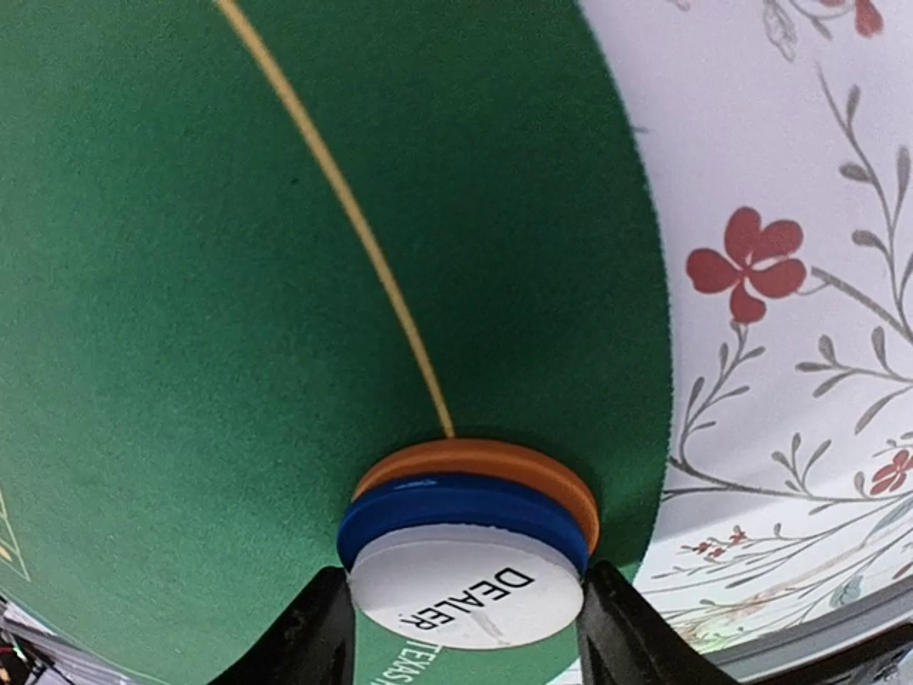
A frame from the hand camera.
In gripper coordinates, the offset from the fingertips to the orange disc at pixel (480,457) is 0.1 inches to the right, 1.4 inches up and 0.0 inches forward.
Viewed through the wrist-mounted camera, the blue disc at pixel (420,500) is displaced vertically from the gripper's boresight by 1.2 inches up.
The left-right offset of the blue disc at pixel (420,500) with respect to the end effector is 0.3 inches to the left.
